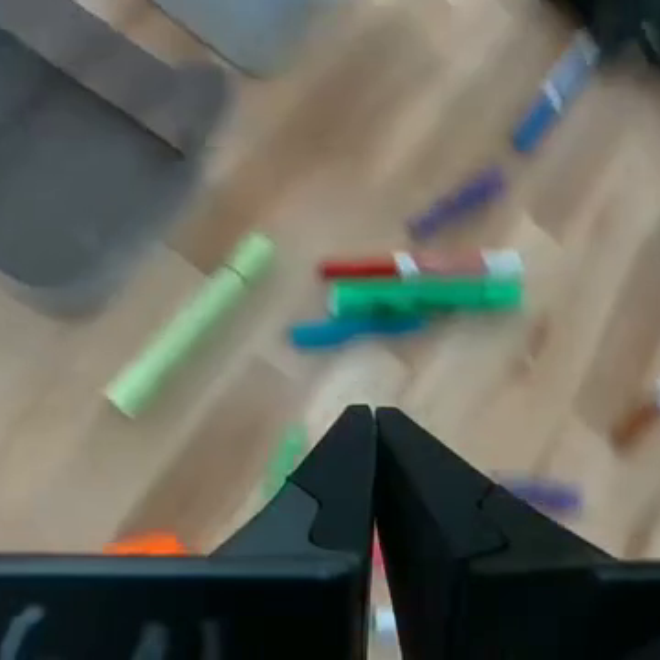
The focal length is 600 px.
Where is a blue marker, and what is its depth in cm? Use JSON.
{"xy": [569, 76], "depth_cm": 44.6}
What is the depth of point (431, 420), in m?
0.35
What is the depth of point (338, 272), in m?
0.35
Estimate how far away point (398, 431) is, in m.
0.09
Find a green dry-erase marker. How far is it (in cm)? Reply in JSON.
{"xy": [132, 387], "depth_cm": 29.4}
